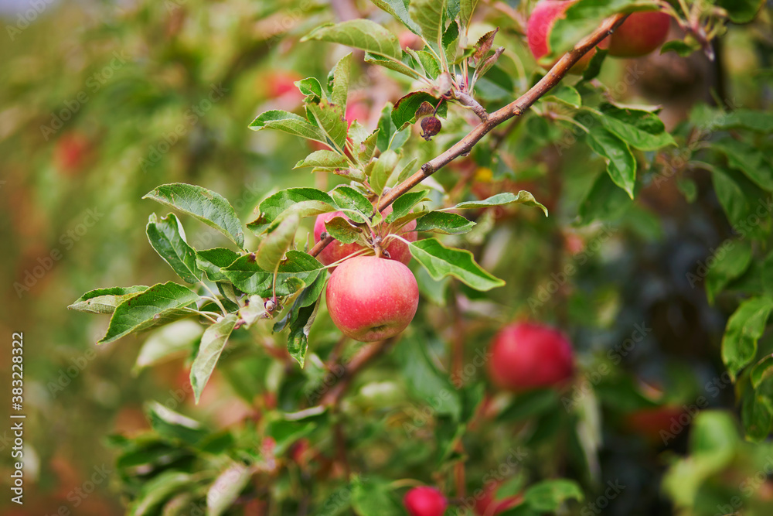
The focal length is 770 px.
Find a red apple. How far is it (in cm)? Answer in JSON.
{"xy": [350, 248], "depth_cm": 57.4}
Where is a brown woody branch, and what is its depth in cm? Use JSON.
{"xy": [451, 156], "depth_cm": 53.9}
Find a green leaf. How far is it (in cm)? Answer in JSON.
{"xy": [151, 309], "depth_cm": 53.7}
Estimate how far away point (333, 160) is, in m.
0.554
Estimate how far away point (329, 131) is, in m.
0.554
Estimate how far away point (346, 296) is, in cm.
52.4
